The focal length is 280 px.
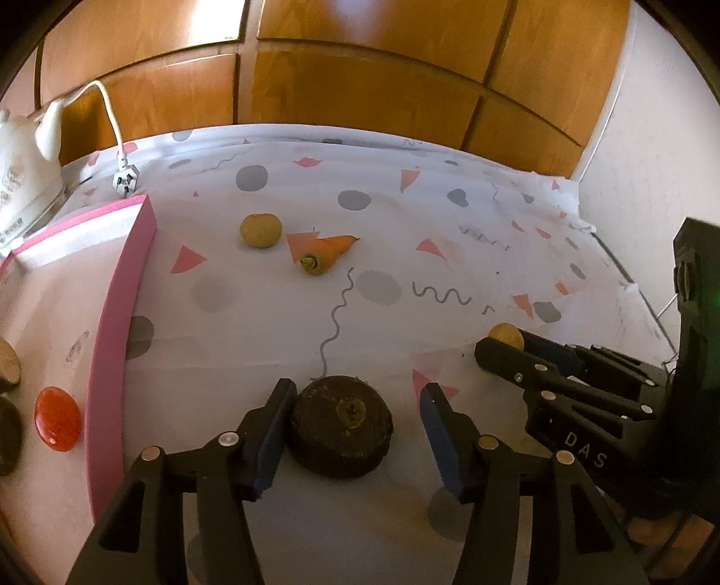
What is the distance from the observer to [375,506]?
0.093 m

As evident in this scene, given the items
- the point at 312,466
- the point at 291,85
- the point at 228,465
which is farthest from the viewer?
the point at 291,85

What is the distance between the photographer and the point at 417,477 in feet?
0.341

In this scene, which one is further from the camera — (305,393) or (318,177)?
(318,177)

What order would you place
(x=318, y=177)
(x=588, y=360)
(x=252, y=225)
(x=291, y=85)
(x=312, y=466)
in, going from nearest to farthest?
1. (x=312, y=466)
2. (x=588, y=360)
3. (x=252, y=225)
4. (x=318, y=177)
5. (x=291, y=85)

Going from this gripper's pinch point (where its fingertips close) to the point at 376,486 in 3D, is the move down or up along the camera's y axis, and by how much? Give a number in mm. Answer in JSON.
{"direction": "down", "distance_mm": 37}

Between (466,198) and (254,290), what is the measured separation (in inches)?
11.05

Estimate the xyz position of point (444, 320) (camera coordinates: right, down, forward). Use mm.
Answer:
(56, 5, 172)

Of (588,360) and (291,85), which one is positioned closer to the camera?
(588,360)

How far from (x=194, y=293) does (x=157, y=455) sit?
10.3 cm

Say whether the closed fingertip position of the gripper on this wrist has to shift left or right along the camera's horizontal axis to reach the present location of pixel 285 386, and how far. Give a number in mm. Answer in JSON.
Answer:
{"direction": "left", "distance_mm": 29}

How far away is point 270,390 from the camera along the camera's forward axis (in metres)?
0.118

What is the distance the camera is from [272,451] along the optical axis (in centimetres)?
8.0

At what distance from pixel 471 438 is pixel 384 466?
0.045m

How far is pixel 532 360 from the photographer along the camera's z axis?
116 millimetres

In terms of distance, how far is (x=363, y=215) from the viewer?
0.233m

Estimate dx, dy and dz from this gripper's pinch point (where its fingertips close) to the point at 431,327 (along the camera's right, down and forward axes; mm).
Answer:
(46, -26, 35)

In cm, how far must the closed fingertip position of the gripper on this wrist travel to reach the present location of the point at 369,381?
0.6

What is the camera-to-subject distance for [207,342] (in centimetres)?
12.4

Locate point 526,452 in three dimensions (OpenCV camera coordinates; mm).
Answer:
(94, 77, 118)

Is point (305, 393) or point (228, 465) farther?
point (305, 393)

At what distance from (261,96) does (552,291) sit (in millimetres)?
439

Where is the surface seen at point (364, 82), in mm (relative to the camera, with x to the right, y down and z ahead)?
(10, -338, 299)

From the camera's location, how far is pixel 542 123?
377mm

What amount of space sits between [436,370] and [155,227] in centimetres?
22.3

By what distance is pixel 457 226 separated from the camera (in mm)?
261

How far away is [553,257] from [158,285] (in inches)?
15.79
